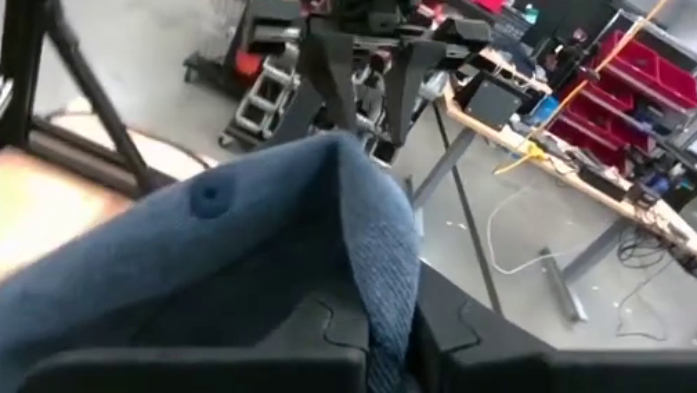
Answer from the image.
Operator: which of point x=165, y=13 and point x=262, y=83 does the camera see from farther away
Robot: Of point x=165, y=13 and point x=262, y=83, the more remote from the camera is point x=165, y=13.
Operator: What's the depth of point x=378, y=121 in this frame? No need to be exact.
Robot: The distance between the lens and point x=378, y=121 is 2.3 metres.
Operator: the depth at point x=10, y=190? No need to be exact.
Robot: In this image, the depth of point x=10, y=190 is roughly 0.6 metres.
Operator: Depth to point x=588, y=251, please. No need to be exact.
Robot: From the viewpoint of this photo, point x=588, y=251 is 3.0 metres away.
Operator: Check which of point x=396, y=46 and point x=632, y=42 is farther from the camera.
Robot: Comparing point x=632, y=42 and point x=396, y=46, the more distant object is point x=632, y=42.
